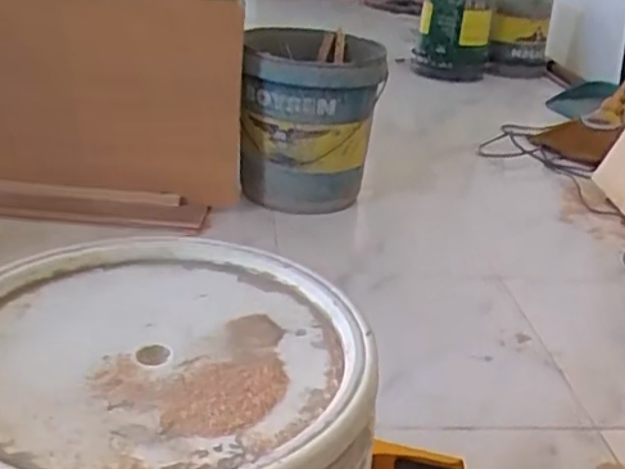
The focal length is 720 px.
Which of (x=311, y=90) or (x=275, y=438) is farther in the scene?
(x=311, y=90)

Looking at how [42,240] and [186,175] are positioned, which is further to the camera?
[186,175]

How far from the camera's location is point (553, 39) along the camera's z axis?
2.691m

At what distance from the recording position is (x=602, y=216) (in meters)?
1.585

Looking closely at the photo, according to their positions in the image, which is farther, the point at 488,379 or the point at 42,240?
the point at 42,240

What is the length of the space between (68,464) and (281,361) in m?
0.154

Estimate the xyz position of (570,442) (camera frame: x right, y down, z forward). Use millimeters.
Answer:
(332, 268, 927)

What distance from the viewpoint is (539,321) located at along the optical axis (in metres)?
1.147

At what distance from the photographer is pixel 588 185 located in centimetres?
170.1

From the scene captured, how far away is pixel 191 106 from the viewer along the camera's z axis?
1.359 m

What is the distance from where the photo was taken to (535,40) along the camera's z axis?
2624 millimetres

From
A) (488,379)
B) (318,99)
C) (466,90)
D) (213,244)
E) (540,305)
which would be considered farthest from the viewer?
(466,90)

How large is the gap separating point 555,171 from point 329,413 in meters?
1.515

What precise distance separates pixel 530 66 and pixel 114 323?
2368mm

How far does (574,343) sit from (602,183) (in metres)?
0.684

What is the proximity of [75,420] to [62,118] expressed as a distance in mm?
1084

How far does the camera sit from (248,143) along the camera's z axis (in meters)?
1.354

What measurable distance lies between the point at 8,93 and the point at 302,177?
1.867 feet

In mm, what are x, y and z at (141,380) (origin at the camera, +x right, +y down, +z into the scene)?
(-110, 94, 472)

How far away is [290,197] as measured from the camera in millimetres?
1431

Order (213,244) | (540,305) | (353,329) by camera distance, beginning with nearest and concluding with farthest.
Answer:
1. (353,329)
2. (213,244)
3. (540,305)

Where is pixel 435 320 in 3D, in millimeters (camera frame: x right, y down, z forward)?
(192, 134, 1129)

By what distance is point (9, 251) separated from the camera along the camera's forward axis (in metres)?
1.213
